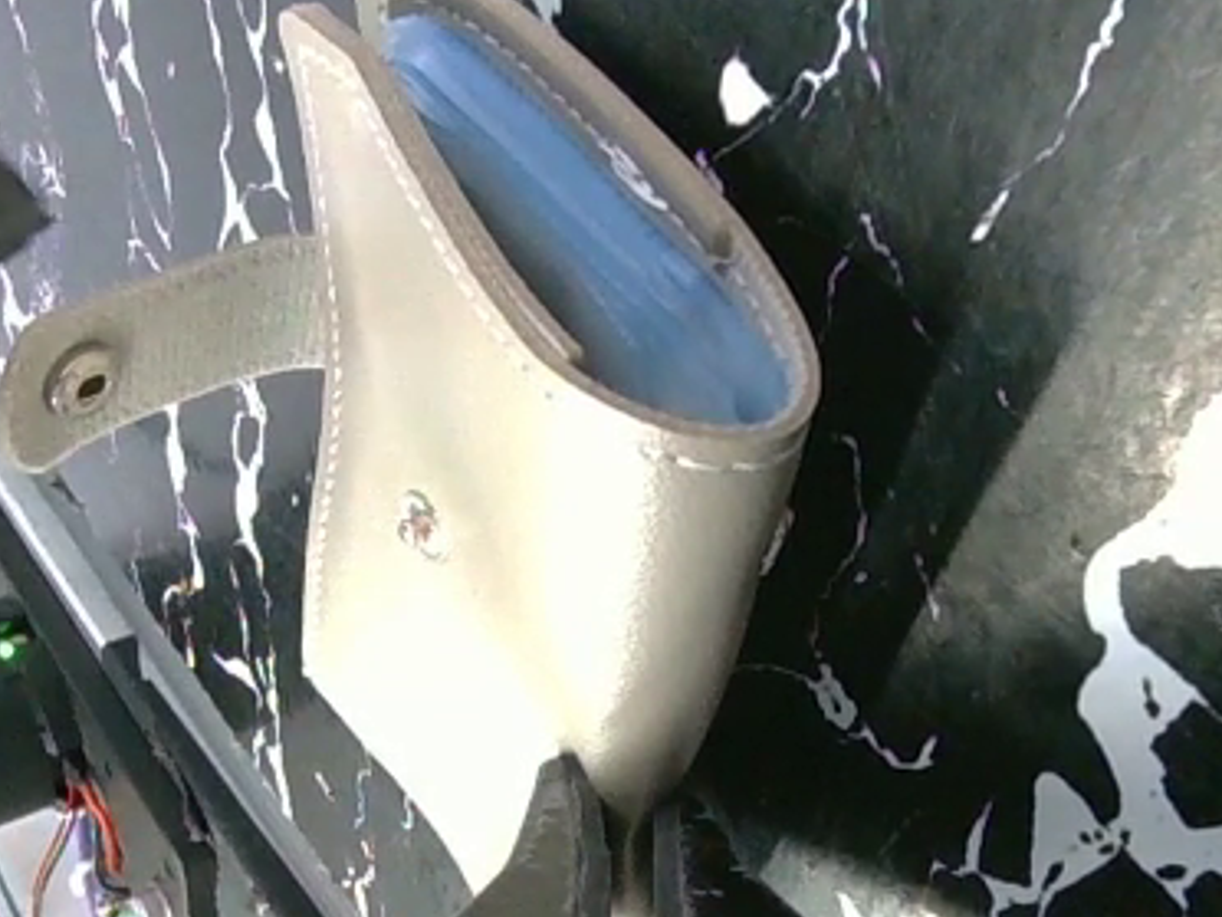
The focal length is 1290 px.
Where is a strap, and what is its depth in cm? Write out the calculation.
Pixel: (231, 317)
Edges: (136, 283), (180, 400)
Size in the image = √((180 − 136)² + (400 − 283)²) = 125 px
Actual size ≈ 1.5 cm
Depth = focal length × actual size ÷ size in the image = 1290 × 1.5 ÷ 125 = 15.5 cm
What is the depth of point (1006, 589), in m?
0.109
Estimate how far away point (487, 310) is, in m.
0.101
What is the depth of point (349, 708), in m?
0.186
